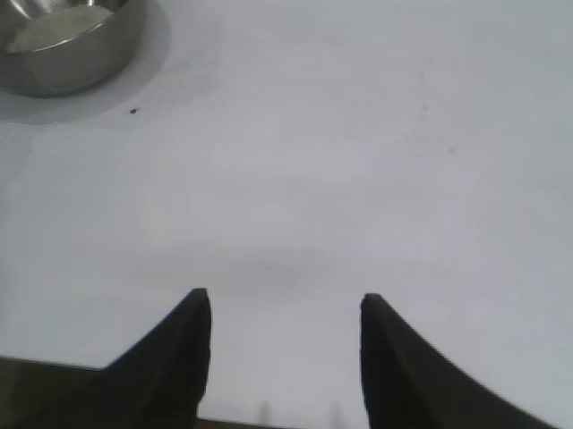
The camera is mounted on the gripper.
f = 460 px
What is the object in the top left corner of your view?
It is a round metal bowl, only partly in view.
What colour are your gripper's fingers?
Black
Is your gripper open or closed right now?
Open
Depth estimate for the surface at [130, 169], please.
37.4 centimetres
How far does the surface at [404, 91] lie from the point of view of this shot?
40.9 centimetres
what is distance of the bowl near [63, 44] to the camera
34.8 centimetres
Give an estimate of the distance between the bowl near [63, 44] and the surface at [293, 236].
22.5 centimetres
